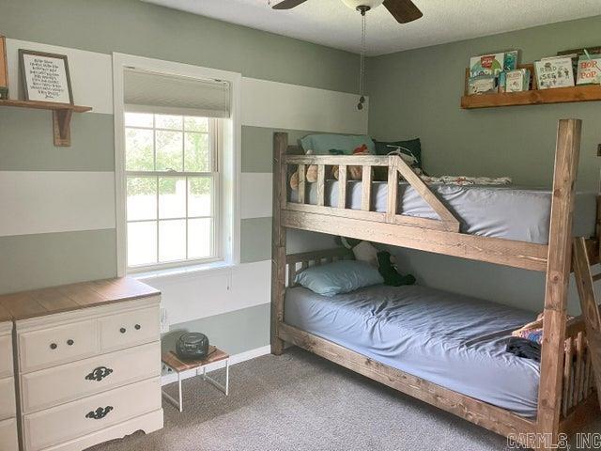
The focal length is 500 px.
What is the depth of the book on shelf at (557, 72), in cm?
315.8
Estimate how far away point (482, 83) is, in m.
3.523
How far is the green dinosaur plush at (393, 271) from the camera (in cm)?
394.1
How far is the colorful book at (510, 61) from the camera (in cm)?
338.1
